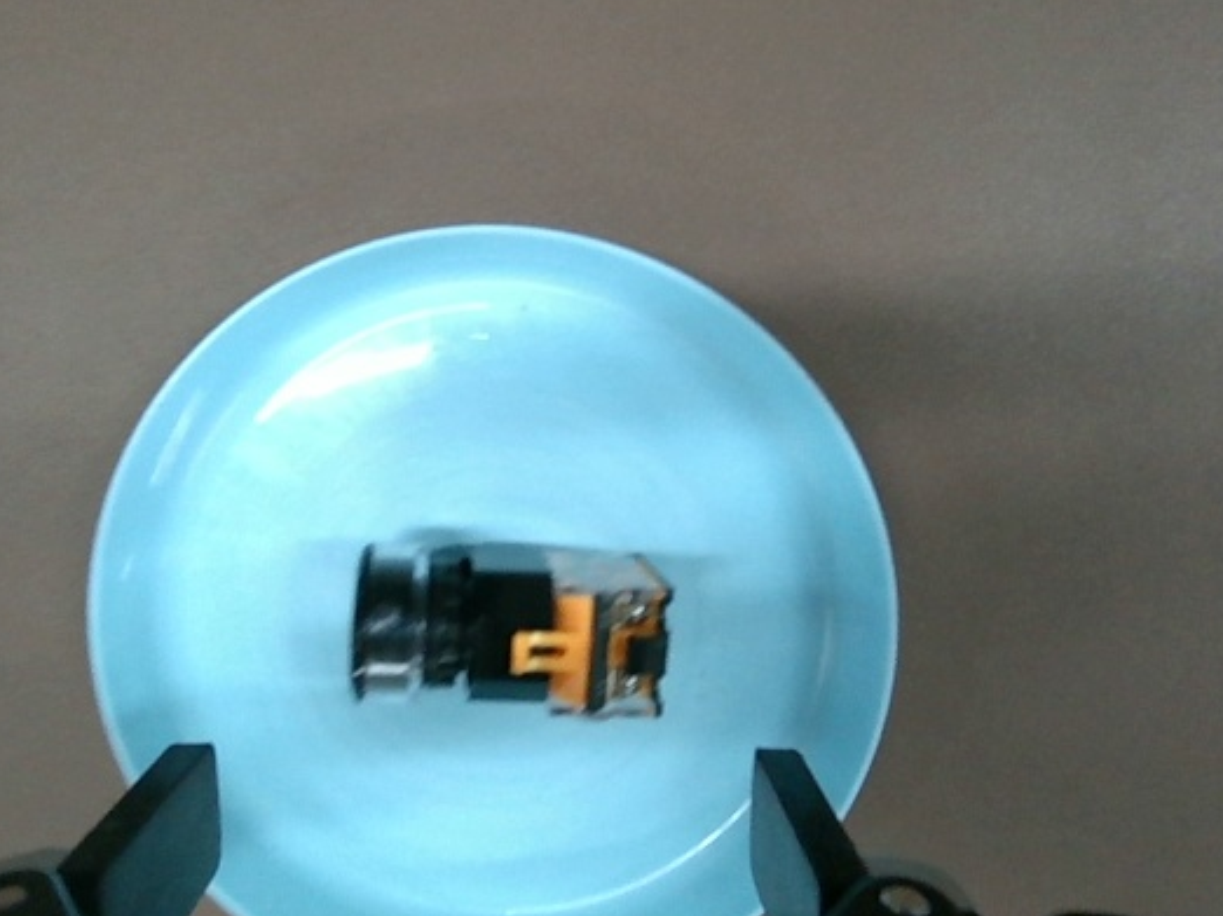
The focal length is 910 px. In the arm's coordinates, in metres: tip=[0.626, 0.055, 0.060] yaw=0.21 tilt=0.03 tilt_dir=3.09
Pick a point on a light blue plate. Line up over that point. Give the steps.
Light blue plate: pixel (525, 385)
Where the gripper would land: (507, 689)
Offset right in the picture ≈ 0.007 m
Offset up in the picture ≈ 0.074 m
Picture right, in the arm's axes = (cos(yaw), sin(yaw)) = (cos(0.21), sin(0.21)) = (0.978, 0.208)
Picture up, in the arm's axes = (-sin(yaw), cos(yaw)) = (-0.208, 0.978)
Move = offset right × picture right + offset up × picture up = 0.007 × (0.978, 0.208) + 0.074 × (-0.208, 0.978) = (-0.009, 0.074) m
Goal = tip + move = (0.626, 0.055) + (-0.009, 0.074) = (0.617, 0.129) m
Length of the move = √((-0.009)² + 0.074²) = 0.075 m
Lined up before moving (within 0.02 m)? 0.075 ≥ 0.02, so no
